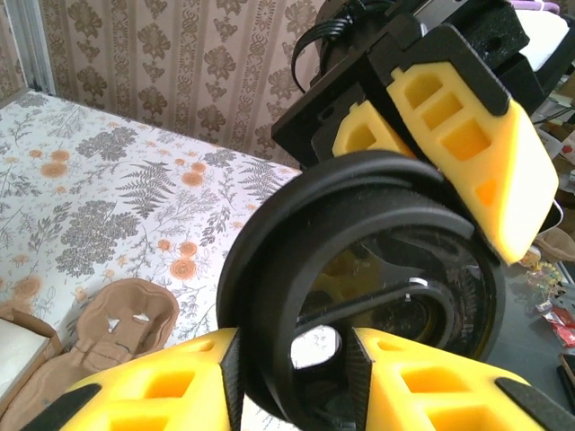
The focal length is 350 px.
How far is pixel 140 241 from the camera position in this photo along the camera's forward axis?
0.56m

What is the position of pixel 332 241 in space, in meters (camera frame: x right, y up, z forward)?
(0.010, -0.006, 0.079)

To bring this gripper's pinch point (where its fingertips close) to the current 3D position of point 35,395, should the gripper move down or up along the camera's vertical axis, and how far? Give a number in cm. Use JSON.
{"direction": "down", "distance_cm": 14.7}

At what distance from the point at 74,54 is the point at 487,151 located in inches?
36.17

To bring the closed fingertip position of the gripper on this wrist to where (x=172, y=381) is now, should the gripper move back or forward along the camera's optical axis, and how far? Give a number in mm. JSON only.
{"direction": "back", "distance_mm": 21}

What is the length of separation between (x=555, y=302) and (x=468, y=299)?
0.83 meters

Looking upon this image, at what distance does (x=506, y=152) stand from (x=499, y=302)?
0.136ft

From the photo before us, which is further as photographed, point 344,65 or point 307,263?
point 344,65

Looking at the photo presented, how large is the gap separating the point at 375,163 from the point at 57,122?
809 millimetres

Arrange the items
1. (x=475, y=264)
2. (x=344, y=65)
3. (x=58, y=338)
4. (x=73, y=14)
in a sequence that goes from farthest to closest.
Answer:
(x=73, y=14) → (x=58, y=338) → (x=344, y=65) → (x=475, y=264)

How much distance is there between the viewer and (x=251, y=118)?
0.82 m

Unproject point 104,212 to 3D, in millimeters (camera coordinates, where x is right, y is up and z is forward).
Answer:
(-311, 6, 583)

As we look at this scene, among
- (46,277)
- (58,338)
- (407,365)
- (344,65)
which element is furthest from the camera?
(46,277)

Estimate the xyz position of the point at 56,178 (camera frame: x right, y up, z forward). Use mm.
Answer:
(-408, 66, 604)

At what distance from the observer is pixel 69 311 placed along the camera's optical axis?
18.01 inches

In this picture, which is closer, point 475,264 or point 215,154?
point 475,264

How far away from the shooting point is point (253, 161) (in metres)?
0.80

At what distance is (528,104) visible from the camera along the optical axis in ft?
0.46

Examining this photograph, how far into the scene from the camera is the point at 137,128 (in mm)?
761

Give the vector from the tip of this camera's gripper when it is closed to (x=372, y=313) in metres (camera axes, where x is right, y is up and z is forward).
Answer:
(0.020, 0.008, 0.001)

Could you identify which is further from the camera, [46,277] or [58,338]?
[46,277]

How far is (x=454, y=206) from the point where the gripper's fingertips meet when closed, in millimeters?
57

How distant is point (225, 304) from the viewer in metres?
0.09

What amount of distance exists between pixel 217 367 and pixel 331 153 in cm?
8.2

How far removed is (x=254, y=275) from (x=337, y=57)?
0.405 ft

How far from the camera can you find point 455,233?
87mm

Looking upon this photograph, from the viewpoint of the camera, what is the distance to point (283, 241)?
8.8cm
